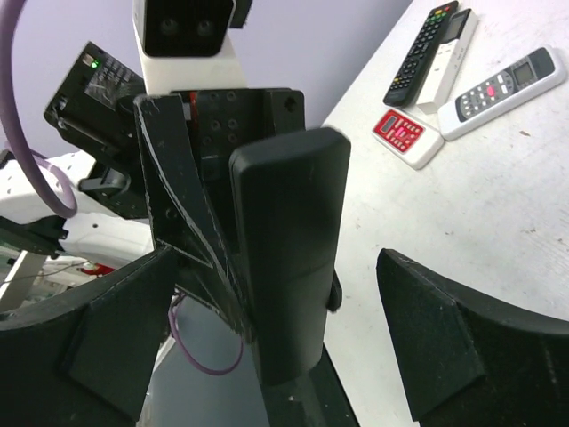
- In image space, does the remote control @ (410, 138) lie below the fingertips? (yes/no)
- no
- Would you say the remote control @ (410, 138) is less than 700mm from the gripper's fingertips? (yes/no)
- yes
